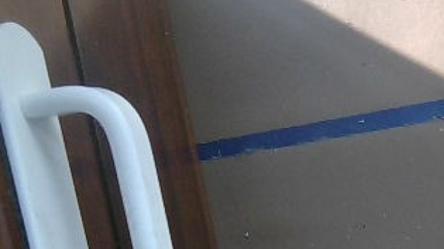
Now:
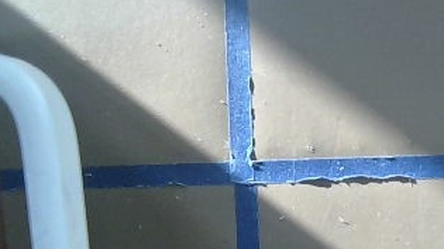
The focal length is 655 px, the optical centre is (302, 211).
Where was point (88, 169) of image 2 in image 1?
[360, 116]
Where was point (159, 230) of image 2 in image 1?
[428, 160]
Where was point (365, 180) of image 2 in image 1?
out of view
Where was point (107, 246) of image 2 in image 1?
[383, 181]
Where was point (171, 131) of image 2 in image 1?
[429, 72]
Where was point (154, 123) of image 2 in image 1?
[413, 67]
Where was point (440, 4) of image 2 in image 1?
out of view
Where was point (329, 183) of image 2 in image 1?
out of view
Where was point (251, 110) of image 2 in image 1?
out of view
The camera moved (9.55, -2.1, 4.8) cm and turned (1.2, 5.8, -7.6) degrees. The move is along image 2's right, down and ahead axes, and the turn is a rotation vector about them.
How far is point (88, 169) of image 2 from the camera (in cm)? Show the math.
Match in image 1: (360, 116)
Lens distortion: small
With the camera's turn undone = (360, 116) rotated by (-1.2, -5.8, 7.6) degrees = (305, 134)
Parallax in x = 305 − 88 = 217 px
Pixels from centre = 305 − 302 = 3 px
Depth = (focal length × move right − pixels from centre × move ahead) ÷ parallax = (655 × 9.55 − 3 × 4.8) ÷ 217 = (6255.25 − 14.4) ÷ 217 = 6240.85 ÷ 217 = 28.8 cm
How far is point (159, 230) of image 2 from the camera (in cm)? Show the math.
Match in image 1: (428, 160)
Lens distortion: small
With the camera's turn undone = (428, 160) rotated by (-1.2, -5.8, 7.6) degrees = (365, 187)
Parallax in x = 365 − 159 = 206 px
Pixels from centre = 365 − 302 = 63 px
Depth = (focal length × move right − pixels from centre × move ahead) ÷ parallax = (655 × 9.55 − 63 × 4.8) ÷ 206 = (6255.25 − 302.4) ÷ 206 = 5952.85 ÷ 206 = 28.9 cm
